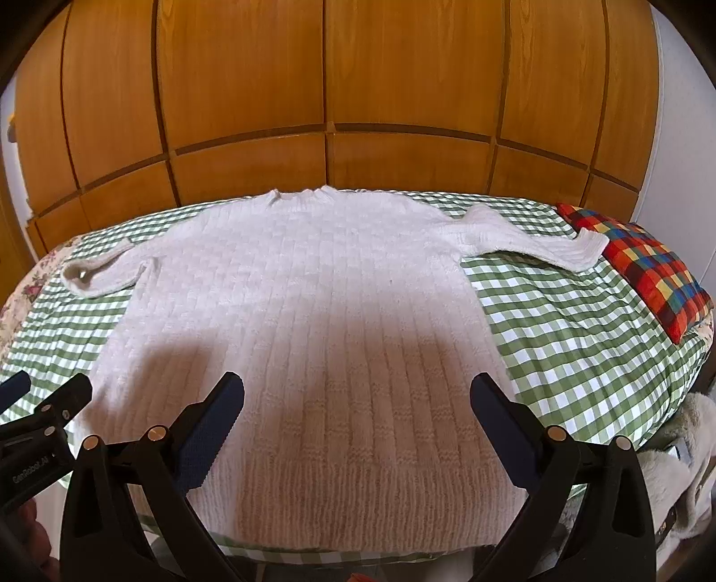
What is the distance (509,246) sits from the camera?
0.363 m

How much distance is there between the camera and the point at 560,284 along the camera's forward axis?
339 millimetres

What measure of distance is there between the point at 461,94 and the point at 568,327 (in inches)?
21.76

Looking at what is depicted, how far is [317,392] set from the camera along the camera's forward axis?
0.720 feet

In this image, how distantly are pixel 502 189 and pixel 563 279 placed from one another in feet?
1.347

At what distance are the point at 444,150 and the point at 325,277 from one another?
48.0 centimetres

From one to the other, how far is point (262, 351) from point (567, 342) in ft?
1.090

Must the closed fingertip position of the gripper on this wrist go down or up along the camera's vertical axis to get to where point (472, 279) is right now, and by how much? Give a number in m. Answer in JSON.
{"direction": "up", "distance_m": 0.063}

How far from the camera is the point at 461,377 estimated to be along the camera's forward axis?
0.229 meters

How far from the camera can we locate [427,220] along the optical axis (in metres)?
0.451

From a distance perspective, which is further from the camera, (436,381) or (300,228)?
(300,228)

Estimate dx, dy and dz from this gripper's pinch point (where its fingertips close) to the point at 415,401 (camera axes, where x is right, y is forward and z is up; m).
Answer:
(0.046, 0.085, -0.047)

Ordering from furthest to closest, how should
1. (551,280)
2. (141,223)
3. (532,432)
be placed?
(141,223), (551,280), (532,432)

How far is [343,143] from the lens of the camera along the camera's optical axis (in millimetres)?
553

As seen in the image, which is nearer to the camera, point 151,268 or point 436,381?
point 436,381

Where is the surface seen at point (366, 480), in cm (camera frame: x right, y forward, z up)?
(0.6, 16.6, -12.7)

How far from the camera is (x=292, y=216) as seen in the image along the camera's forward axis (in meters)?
0.439

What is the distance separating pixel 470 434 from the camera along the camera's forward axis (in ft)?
0.620

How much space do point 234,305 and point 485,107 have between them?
681 millimetres

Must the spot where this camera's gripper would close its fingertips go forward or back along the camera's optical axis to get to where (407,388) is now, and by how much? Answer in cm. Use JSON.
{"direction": "forward", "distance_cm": 9.5}

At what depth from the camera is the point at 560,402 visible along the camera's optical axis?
19.9 centimetres

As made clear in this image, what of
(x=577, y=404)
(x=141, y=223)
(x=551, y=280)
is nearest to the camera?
(x=577, y=404)

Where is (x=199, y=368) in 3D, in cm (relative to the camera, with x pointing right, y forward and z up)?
(-15.5, 23.3, -6.6)

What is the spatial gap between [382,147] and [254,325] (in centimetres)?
50.6

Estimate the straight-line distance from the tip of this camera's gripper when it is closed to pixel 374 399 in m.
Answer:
0.098

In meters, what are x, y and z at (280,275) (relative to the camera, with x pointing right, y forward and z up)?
(-0.097, 0.335, 0.032)

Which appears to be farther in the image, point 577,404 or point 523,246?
point 523,246
